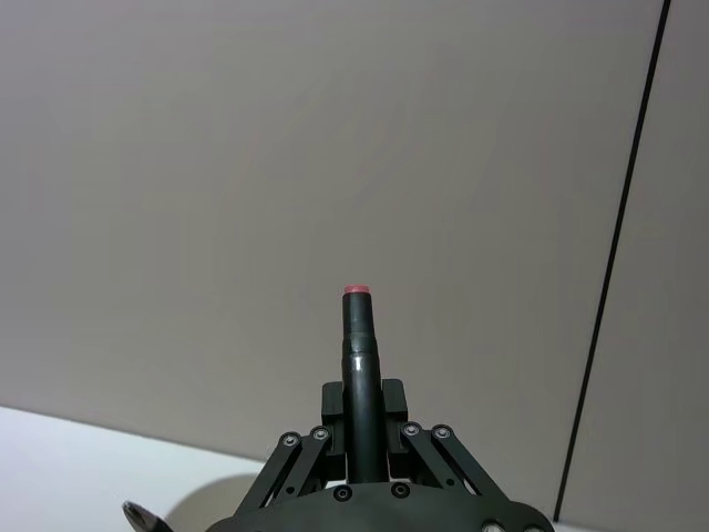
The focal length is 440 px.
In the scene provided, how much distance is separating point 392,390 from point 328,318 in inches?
8.67

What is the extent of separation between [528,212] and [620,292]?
86 mm

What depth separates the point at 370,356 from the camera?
0.16 meters

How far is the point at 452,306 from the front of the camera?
0.34m

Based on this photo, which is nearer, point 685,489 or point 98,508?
point 685,489

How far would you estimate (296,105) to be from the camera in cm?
33.0

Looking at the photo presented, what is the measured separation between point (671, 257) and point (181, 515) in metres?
0.34

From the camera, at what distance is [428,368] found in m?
0.36

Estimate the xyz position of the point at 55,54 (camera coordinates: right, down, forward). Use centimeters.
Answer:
(-24.7, -17.7, 36.2)

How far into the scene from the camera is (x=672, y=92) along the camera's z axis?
0.882ft

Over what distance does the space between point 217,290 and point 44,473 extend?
0.749ft

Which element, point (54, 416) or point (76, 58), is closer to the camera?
point (76, 58)

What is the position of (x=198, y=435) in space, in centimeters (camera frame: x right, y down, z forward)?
(-15.3, 16.9, 43.5)

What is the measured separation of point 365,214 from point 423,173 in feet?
0.18

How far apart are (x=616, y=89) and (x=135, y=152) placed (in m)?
0.37

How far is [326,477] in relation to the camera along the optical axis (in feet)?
0.42

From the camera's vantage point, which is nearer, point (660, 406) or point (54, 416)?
point (660, 406)

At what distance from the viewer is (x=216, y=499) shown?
9.72 inches

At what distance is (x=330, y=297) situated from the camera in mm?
364

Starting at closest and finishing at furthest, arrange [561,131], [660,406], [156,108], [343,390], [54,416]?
1. [343,390]
2. [561,131]
3. [660,406]
4. [156,108]
5. [54,416]

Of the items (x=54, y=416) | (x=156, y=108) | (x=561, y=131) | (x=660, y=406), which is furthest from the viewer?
(x=54, y=416)

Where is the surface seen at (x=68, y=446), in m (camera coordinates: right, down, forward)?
(-0.279, 0.177, 0.424)

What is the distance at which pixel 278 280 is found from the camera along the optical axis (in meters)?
0.37
